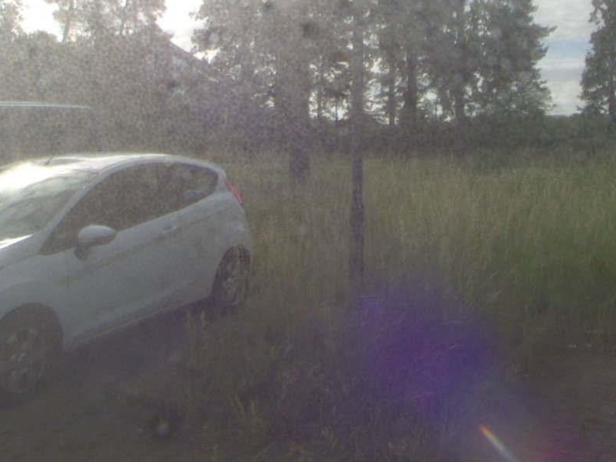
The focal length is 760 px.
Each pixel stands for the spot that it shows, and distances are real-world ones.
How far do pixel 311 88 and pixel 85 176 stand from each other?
12.7 metres

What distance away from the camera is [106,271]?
5.36 meters

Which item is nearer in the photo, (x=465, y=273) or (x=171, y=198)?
(x=465, y=273)

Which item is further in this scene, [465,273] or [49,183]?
[49,183]

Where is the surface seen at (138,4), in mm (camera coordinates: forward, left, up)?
(62142, 14308, 18349)

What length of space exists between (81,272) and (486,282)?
9.23 ft

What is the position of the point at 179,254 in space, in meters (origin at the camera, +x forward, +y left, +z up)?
(6.11, 1.04, -0.18)

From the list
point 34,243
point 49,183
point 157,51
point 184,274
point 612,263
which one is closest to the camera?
point 34,243

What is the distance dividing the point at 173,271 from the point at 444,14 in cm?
4198

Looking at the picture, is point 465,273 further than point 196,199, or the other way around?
point 196,199

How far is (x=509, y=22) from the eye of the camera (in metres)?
45.9

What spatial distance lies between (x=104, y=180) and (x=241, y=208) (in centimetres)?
176

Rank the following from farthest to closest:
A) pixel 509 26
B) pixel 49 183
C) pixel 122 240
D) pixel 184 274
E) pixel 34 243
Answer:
pixel 509 26
pixel 49 183
pixel 184 274
pixel 122 240
pixel 34 243

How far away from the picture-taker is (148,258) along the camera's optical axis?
575 cm

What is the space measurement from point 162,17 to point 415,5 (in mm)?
24739

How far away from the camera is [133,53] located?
62.7 meters

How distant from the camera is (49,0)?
65.0 m

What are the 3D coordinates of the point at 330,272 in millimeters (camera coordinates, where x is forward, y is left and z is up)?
(5265, -153, -262)

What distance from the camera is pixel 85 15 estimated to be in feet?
221

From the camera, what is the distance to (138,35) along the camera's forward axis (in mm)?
59433

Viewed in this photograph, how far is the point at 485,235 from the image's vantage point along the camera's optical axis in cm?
554

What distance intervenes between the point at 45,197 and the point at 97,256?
1.75 m

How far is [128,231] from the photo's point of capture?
562 cm
